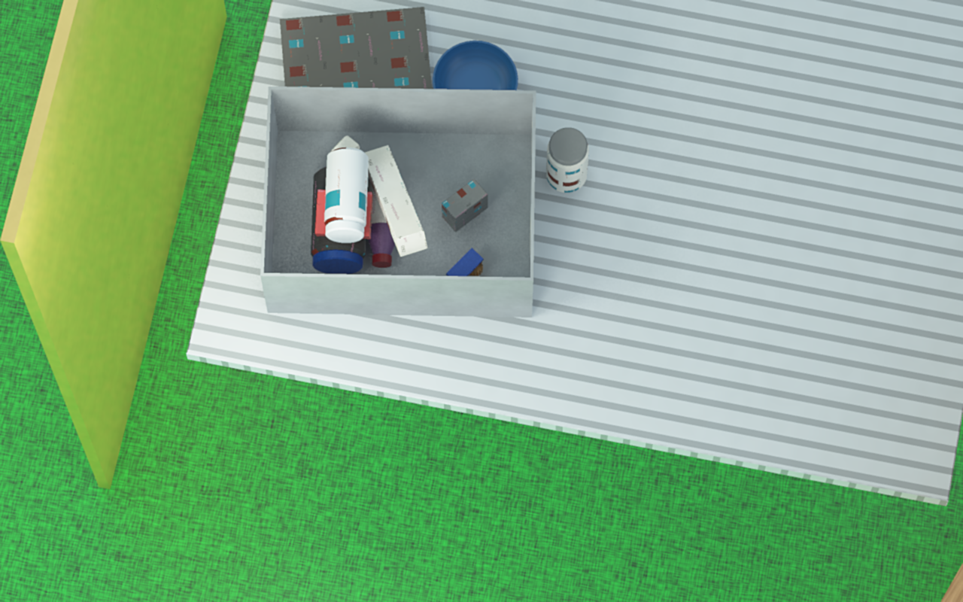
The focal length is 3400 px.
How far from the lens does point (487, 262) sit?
16.954 ft

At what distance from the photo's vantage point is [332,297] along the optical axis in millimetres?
5071

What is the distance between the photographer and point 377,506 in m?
5.95

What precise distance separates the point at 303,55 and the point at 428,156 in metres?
0.26

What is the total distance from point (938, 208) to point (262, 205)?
1033 mm

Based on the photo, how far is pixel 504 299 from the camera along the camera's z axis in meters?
5.06

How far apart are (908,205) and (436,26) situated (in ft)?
2.56

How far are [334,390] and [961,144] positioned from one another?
1332 millimetres

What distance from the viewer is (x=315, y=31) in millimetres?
5282

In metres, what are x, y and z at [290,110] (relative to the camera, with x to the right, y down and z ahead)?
(-0.291, -0.288, 5.160)

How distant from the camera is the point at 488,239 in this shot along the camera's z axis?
5.18 metres

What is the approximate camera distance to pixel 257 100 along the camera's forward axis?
5257 millimetres

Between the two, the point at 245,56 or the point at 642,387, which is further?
the point at 245,56

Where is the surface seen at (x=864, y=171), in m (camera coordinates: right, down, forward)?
(0.588, -0.199, 5.217)

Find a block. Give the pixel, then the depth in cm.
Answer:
[466,264], 512.9 cm

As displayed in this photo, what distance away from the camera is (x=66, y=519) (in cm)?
594.0

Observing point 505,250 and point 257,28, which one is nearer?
point 505,250

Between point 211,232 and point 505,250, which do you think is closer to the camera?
point 505,250

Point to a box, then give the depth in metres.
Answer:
(395,202), 5.055 metres
